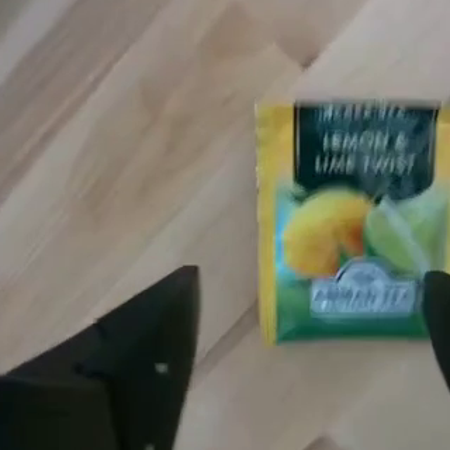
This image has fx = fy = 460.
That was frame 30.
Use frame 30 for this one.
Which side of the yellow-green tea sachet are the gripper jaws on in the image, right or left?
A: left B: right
A
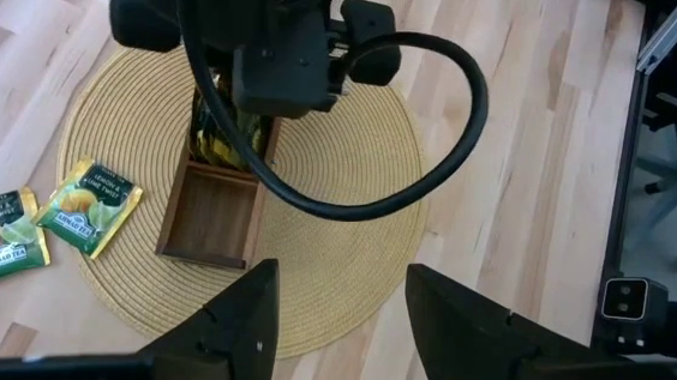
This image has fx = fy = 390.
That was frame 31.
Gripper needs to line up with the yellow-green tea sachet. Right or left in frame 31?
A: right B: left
B
